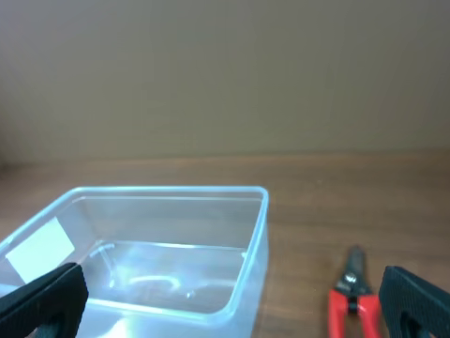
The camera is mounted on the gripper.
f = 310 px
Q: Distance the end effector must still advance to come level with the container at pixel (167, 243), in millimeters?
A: 300 mm.
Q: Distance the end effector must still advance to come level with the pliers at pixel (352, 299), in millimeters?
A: 157 mm.
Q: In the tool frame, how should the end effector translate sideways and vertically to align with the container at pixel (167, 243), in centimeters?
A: Left 10.4 cm, down 22.5 cm.
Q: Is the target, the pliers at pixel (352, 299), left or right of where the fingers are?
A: Right.
